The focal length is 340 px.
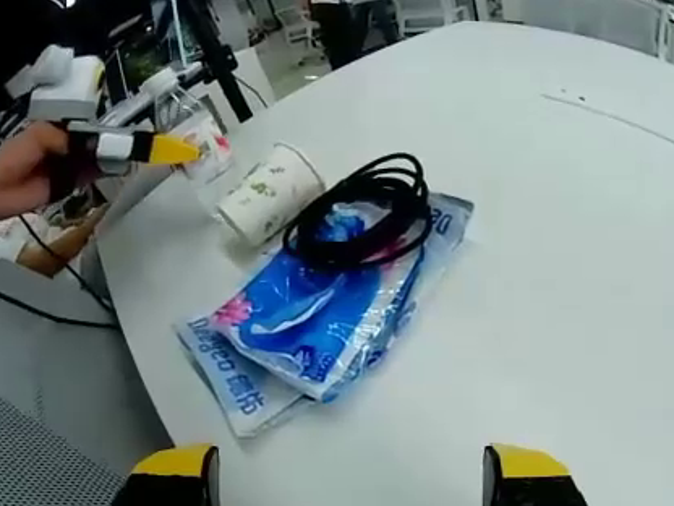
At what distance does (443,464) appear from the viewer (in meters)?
0.140

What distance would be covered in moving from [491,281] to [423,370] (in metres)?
0.077

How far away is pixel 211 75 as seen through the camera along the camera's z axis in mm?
604

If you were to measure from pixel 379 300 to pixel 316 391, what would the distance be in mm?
68

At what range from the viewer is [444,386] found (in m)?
0.170

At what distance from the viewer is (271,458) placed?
168mm

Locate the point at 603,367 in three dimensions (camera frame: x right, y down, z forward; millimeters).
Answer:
(152, 59, 142)

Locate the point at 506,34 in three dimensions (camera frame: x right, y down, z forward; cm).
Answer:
(43.2, -59.0, 68.3)

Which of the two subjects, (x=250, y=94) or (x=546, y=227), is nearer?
(x=546, y=227)

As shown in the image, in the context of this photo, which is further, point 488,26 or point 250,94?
point 250,94

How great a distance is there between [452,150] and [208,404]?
32.0 centimetres

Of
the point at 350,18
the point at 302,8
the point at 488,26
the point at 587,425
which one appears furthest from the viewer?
the point at 302,8

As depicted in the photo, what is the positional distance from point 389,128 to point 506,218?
21.0 cm

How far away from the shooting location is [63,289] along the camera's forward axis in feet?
0.963

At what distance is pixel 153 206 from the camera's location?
0.472 m

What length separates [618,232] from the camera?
0.199m

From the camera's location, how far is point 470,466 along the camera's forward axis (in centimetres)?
13.5

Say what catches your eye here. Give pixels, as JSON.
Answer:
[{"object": "black cable coil", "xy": [366, 210]}]
